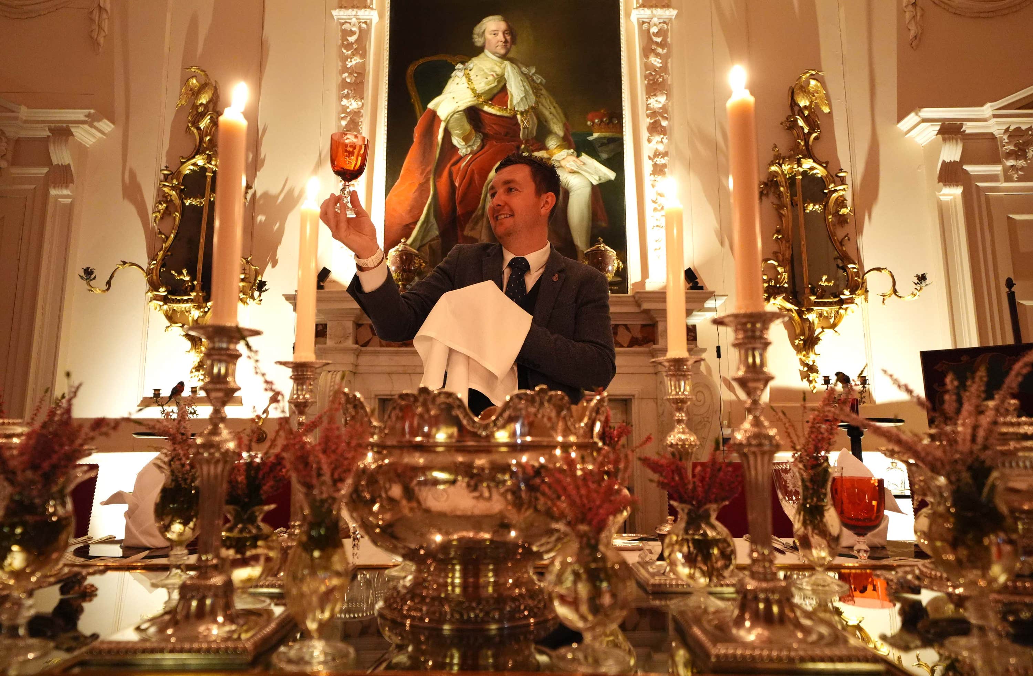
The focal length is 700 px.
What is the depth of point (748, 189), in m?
0.803
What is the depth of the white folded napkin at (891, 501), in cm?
147.0
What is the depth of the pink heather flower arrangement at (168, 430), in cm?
109.8
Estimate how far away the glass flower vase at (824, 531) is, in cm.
100.5
